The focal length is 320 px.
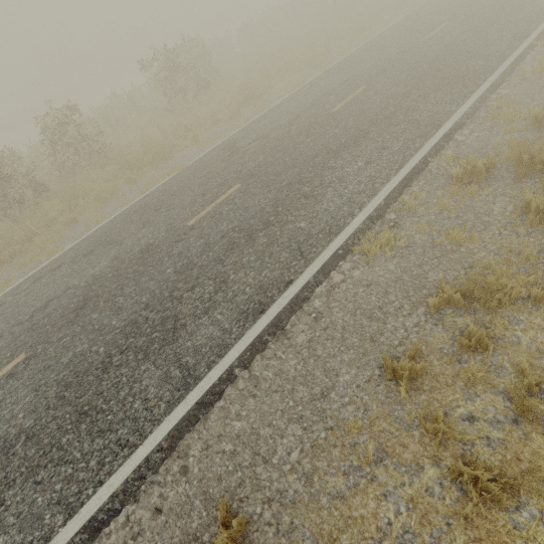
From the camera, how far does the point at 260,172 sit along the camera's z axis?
8486mm

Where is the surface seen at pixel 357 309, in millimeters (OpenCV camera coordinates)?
(1253, 556, 4671)

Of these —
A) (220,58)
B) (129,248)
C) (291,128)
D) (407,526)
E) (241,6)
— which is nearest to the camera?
(407,526)

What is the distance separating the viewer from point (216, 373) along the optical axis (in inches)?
174

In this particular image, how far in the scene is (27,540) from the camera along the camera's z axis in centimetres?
350

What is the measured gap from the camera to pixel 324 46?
17.1 m

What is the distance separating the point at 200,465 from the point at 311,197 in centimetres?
528

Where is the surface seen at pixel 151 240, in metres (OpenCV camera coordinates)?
(-2.84, -0.71, 7.66)

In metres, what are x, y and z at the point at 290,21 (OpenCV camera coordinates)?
(1.53, -20.72, 28.14)

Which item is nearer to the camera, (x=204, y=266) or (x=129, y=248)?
(x=204, y=266)

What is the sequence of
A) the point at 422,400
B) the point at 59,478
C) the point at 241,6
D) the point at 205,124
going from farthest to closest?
the point at 241,6 > the point at 205,124 > the point at 59,478 > the point at 422,400

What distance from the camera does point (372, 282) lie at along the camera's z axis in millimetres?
4963

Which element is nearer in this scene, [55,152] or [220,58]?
[55,152]

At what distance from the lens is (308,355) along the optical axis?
171 inches

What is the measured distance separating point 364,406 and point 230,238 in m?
4.22

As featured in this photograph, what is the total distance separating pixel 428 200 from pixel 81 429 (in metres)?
6.73

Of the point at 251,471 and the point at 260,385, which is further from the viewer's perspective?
the point at 260,385

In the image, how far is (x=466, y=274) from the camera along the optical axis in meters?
4.53

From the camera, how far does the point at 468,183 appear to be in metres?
5.98

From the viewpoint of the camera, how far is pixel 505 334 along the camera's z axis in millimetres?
3730

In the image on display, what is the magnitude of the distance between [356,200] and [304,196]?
3.83 ft

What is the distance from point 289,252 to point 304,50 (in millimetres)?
16898

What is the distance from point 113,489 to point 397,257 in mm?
5022
